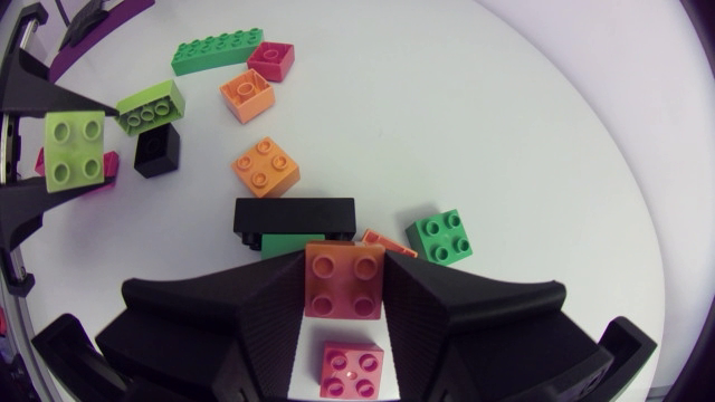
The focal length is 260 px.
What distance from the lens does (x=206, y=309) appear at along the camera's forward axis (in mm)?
39

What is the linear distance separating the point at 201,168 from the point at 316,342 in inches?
5.60

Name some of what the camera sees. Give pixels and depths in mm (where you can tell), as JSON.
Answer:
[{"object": "long black brick", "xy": [294, 213], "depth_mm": 127}, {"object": "lime brick", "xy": [74, 151]}, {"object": "orange brick", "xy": [345, 277], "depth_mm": 99}, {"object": "green brick", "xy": [446, 236], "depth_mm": 144}]

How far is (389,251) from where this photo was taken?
0.099m

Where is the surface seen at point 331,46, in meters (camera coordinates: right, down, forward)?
(-0.017, -0.144, 0.229)

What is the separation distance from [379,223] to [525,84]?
0.922 feet

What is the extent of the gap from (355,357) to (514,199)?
0.172m

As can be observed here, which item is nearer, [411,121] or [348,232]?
[348,232]

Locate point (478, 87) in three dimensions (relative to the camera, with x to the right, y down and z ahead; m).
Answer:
(0.139, -0.107, 0.231)

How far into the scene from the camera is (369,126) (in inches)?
7.55

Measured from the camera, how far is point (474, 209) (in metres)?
0.174

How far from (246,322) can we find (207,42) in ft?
0.842

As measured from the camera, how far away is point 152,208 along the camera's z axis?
0.483 feet

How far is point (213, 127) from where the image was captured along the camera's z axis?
179 millimetres

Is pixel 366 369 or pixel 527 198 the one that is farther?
pixel 527 198

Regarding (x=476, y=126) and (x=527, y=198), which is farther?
(x=476, y=126)

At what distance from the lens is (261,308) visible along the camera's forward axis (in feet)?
0.177

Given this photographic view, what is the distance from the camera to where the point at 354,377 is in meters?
0.107
